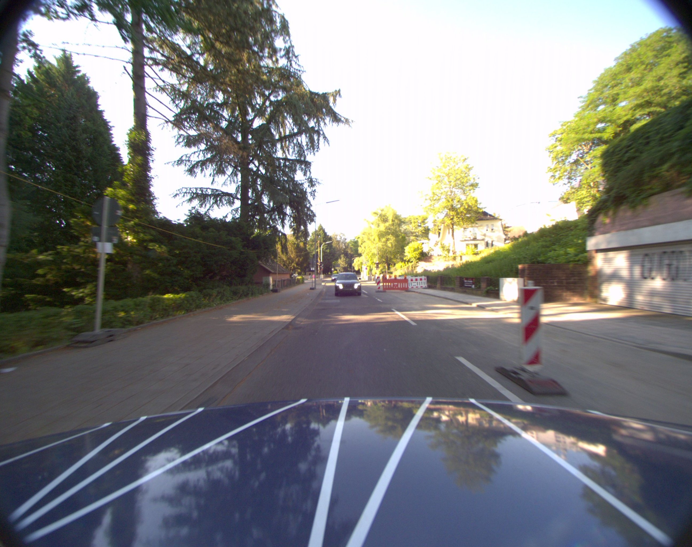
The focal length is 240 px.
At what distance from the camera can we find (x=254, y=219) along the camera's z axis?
17152 millimetres

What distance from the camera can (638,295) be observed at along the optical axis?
8002 mm

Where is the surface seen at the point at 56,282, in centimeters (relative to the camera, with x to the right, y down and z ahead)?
(-972, 19, 812)

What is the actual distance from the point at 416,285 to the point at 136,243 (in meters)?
18.9

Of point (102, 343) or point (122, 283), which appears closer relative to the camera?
point (102, 343)

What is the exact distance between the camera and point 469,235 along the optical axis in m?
44.7

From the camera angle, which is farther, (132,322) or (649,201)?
(649,201)

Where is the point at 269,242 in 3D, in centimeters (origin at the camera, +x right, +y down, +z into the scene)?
(-478, -205, 1497)

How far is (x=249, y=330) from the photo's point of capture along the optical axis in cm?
681

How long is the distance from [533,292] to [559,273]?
1.24 meters

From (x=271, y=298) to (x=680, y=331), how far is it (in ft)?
51.7

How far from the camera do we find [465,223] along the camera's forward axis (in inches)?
1568

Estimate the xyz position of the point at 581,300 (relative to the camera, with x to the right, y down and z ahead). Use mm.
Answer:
(9647, 1008, 9999)

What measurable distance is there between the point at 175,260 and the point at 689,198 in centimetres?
1606

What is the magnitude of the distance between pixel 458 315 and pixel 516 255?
1123 centimetres

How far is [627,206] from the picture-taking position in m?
8.34

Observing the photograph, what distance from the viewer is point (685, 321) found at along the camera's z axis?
6.41 meters

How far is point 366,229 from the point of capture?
1903 inches

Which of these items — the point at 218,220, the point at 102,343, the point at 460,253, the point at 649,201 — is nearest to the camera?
the point at 102,343

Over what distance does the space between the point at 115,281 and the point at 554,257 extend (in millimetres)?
19349

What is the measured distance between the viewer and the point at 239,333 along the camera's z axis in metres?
6.56

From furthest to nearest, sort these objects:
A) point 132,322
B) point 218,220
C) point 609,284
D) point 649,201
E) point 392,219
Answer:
point 392,219 → point 218,220 → point 609,284 → point 649,201 → point 132,322
